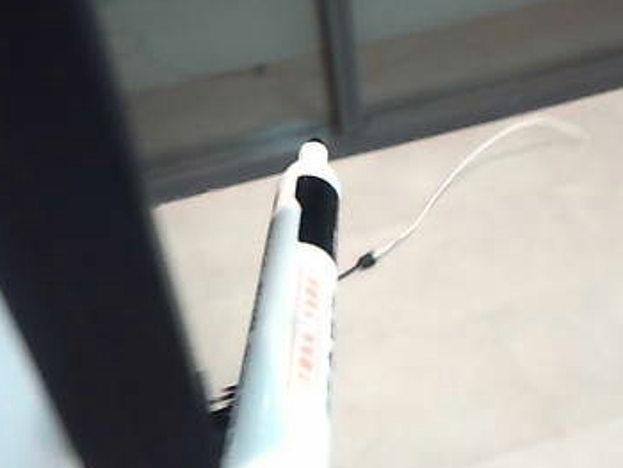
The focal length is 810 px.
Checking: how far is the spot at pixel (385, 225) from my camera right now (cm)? Depth: 171.3 cm.
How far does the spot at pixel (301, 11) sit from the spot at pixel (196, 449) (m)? About 1.566 m.
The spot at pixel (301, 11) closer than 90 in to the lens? Yep.
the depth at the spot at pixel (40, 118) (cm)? Depth: 13.8 cm.
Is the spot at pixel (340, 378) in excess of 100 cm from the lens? Yep.
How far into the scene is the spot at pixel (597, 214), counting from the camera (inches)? It's 67.8 in away.
